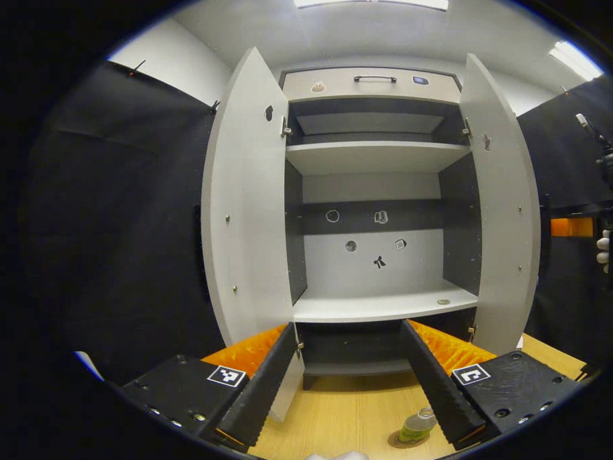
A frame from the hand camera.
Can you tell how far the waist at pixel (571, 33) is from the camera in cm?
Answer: can't see any waist
Give me the depth of the cabinet shelves at pixel (382, 307). Report lengths in cm.
Answer: about 45.8 cm
